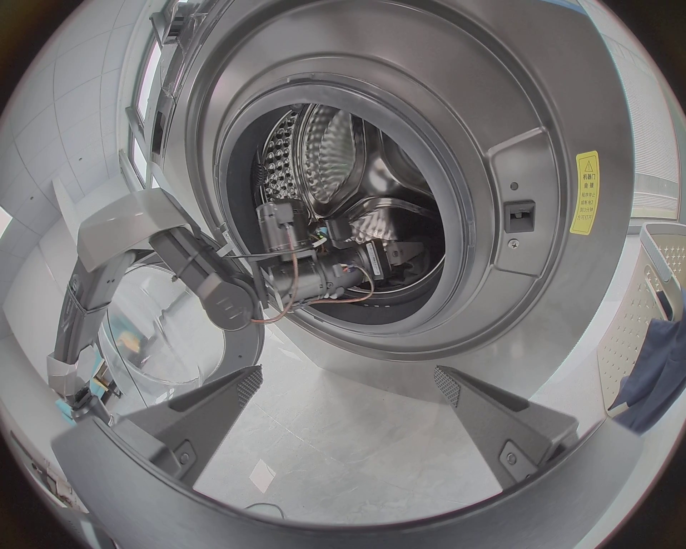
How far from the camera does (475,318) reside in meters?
0.161

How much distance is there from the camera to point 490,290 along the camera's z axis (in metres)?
0.135

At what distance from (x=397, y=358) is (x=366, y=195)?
1.185 feet

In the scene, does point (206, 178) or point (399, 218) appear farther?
point (399, 218)

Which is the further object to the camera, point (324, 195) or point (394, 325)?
point (324, 195)

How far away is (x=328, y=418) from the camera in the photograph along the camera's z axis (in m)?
0.453

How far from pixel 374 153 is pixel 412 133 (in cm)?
30.8

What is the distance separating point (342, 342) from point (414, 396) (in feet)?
0.858

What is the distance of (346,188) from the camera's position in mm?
443

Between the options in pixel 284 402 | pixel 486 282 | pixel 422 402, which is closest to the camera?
pixel 486 282

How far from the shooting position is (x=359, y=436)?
1.258 ft

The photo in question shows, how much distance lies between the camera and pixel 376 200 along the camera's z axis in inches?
16.68

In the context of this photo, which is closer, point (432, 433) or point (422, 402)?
point (432, 433)

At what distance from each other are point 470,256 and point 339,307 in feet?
0.775

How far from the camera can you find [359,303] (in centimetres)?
32.4

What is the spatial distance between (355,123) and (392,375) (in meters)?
0.533

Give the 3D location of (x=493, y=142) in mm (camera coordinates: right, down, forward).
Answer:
(85, -75, 73)

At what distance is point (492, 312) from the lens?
145 millimetres

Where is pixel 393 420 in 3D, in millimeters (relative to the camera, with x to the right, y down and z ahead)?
(126, 374, 385)

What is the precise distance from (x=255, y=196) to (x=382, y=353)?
338mm

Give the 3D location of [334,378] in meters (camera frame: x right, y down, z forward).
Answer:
(-0.029, 0.343, 0.555)

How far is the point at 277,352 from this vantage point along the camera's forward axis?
0.758m

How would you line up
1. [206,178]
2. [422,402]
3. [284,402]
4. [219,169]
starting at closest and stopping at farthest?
[219,169] → [206,178] → [422,402] → [284,402]
